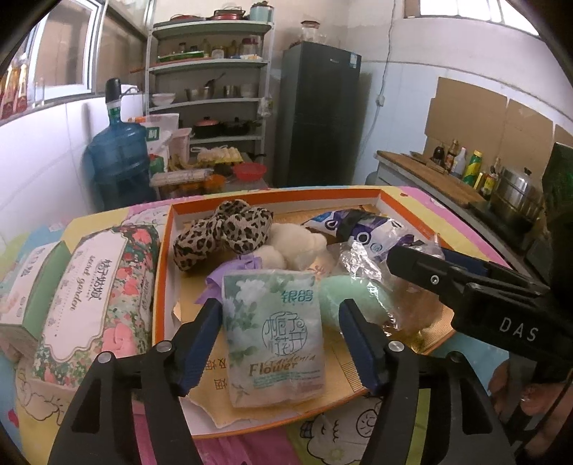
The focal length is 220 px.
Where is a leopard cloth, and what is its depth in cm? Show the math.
Location: (222, 233)
Endpoints: (172, 244), (273, 217)
Size in pixels = sqrt((273 - 172)**2 + (244 - 217)**2) = 105 px
Real size ~ 8.6 cm
Distance from the camera = focal length * real size / size in pixels = 220 * 8.6 / 105 = 18.0 cm
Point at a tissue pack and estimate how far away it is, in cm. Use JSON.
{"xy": [273, 332], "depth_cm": 11.0}
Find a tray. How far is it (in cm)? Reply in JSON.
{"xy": [163, 286], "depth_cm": 14.5}
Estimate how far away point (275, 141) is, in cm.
195.2
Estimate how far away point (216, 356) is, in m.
0.13
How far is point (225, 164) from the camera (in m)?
1.21
